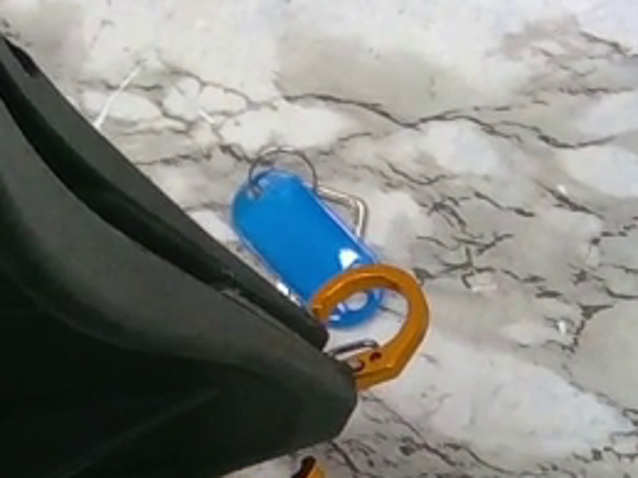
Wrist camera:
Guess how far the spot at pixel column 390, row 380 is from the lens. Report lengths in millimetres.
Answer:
242 millimetres
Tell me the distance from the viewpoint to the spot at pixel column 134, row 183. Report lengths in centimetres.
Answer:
12.2 centimetres
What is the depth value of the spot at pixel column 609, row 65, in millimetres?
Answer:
259 millimetres
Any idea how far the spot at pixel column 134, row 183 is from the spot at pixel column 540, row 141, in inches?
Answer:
6.2 inches
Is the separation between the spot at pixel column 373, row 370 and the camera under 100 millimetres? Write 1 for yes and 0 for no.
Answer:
0
